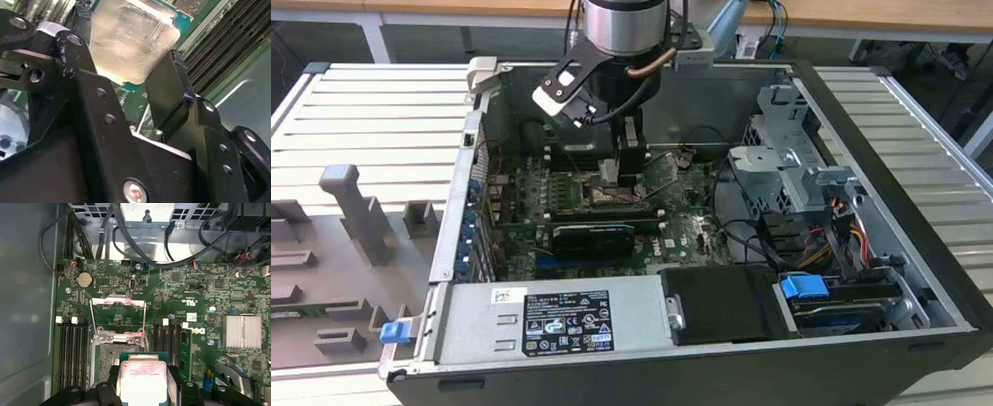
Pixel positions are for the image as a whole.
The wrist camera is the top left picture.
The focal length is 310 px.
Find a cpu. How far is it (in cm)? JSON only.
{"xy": [132, 31], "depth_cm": 14.3}
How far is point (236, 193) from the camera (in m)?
0.077
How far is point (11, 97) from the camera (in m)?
0.256
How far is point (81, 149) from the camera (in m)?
0.073
